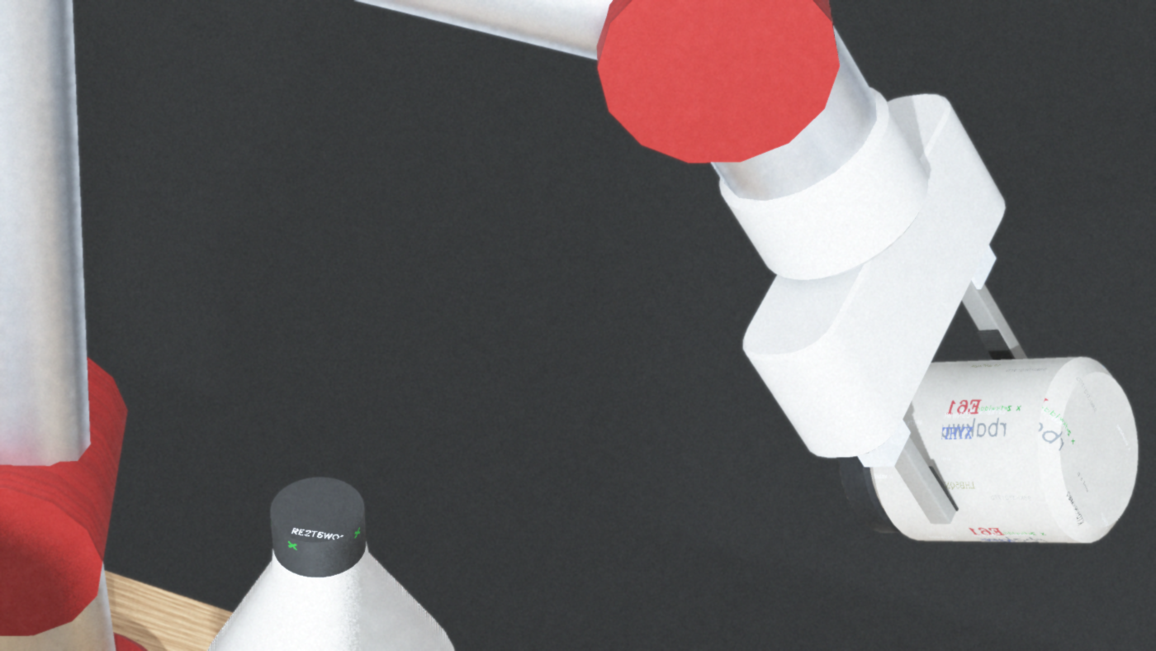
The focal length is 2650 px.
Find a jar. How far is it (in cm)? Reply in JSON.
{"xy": [1010, 453], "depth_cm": 101.0}
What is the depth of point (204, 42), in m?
2.681
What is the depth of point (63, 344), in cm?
99.1
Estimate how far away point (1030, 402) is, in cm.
101.0
